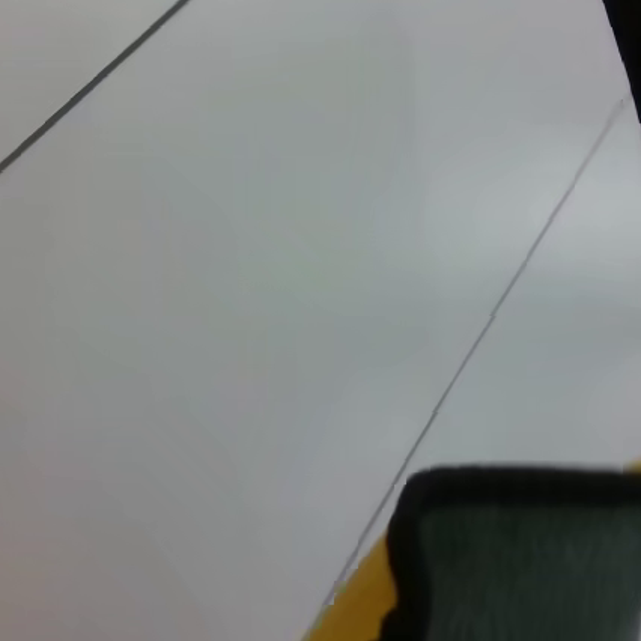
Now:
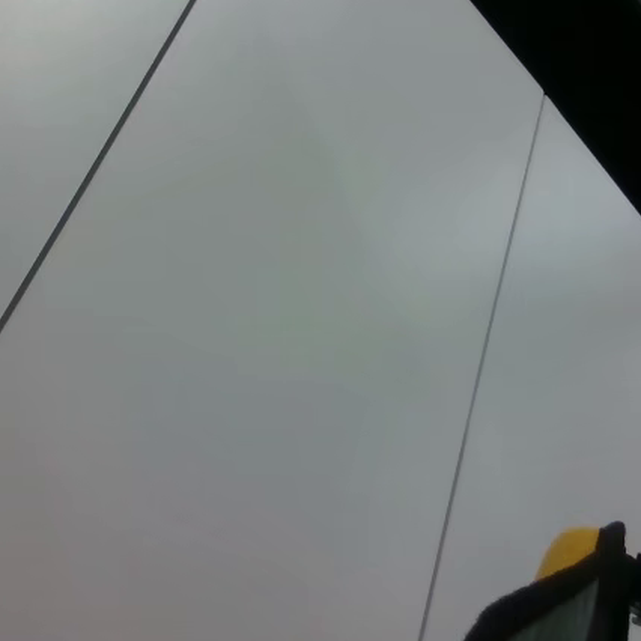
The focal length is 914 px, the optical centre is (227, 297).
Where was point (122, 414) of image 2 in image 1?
[137, 257]
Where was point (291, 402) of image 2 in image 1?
[299, 302]
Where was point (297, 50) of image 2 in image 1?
out of view
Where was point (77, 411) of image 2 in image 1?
[95, 238]
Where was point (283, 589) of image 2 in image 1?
[236, 474]
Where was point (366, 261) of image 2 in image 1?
[412, 190]
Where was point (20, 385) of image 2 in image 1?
[48, 193]
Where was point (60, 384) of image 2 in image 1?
[87, 206]
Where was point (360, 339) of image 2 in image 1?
[382, 264]
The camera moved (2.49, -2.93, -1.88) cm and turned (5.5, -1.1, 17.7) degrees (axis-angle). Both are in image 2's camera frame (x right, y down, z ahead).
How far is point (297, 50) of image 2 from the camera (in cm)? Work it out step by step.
Match in image 1: out of view, so can't triangulate
Depth ~ 75.5 cm
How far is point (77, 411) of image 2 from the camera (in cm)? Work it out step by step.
Match in image 1: (95, 238)
Lens distortion: small
With the camera's turn undone = (95, 238) rotated by (-5.5, 1.1, -17.7) degrees = (114, 365)
Parallax in y = 365 - 411 = -46 px
Pixels from centre = 365 - 297 = 68 px
Depth = (focal length * move down - pixels from centre * move ahead) / parallax = (914 * (-2.93) - 68 * (-1.88)) / (-46) = (-2678.02 - (-127.84)) / (-46) = -2550.18 / (-46) = 55.4 cm
